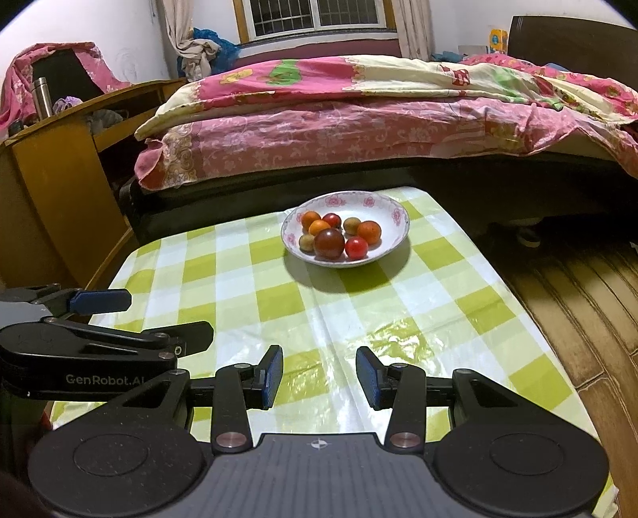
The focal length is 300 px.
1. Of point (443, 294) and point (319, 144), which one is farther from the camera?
point (319, 144)
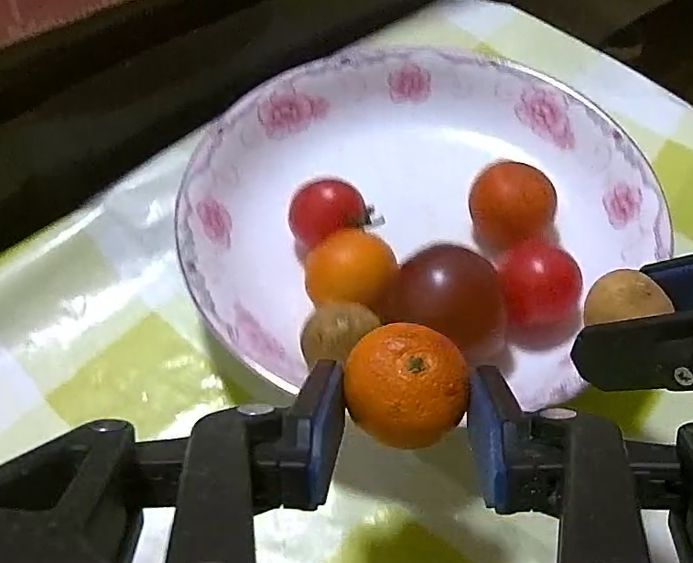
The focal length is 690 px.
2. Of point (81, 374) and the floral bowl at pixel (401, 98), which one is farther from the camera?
floral bowl at pixel (401, 98)
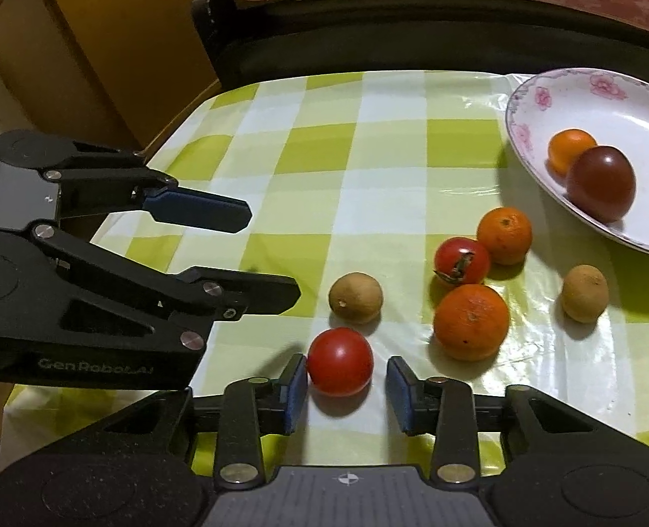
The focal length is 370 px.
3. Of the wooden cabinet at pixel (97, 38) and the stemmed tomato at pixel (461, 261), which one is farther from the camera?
wooden cabinet
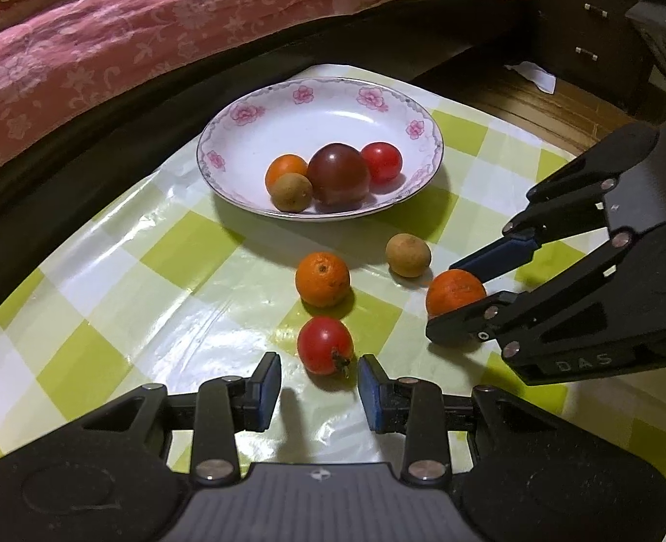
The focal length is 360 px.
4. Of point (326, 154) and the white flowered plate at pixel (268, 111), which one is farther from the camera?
white flowered plate at pixel (268, 111)
